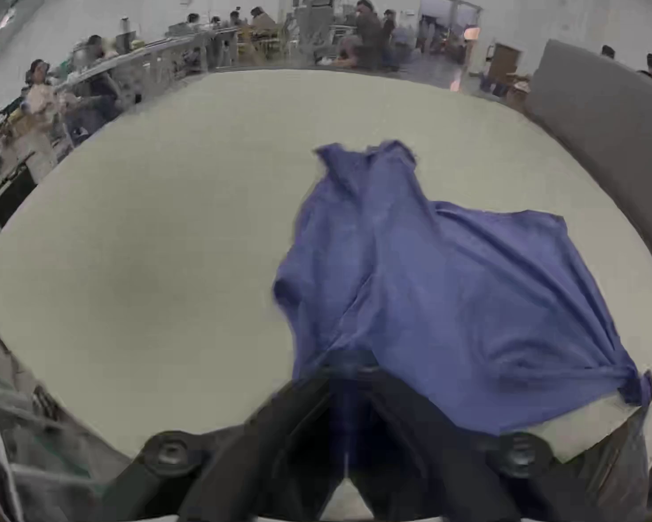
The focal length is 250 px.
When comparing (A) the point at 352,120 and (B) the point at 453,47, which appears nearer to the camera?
(A) the point at 352,120

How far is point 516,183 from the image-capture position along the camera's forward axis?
499 mm

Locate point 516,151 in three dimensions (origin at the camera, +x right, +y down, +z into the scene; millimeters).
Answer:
(664, -371, 655)

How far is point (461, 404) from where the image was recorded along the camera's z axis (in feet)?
0.54

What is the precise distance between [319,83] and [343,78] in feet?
0.66

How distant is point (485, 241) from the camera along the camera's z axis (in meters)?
0.33

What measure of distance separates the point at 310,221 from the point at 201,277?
6.38 inches

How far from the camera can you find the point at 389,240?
0.31m

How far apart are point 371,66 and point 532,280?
451.0cm

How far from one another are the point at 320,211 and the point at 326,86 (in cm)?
80.6

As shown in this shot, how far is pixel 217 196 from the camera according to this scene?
1.230 feet

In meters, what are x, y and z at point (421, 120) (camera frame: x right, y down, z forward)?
(0.303, -0.447, 0.688)

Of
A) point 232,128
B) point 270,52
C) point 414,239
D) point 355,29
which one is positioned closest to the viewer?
point 414,239

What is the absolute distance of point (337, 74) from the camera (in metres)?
1.07

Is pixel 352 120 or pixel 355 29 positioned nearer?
pixel 352 120

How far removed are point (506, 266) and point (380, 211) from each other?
7.91 inches

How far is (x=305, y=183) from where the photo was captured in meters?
0.41

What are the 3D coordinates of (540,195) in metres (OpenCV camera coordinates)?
(0.557, -0.160, 0.482)

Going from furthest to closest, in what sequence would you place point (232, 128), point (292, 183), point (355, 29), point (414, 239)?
1. point (355, 29)
2. point (232, 128)
3. point (292, 183)
4. point (414, 239)

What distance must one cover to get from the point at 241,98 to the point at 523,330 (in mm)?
951

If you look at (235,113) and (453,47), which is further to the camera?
(453,47)

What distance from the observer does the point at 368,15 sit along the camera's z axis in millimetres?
2529

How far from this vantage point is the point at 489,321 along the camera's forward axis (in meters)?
0.26
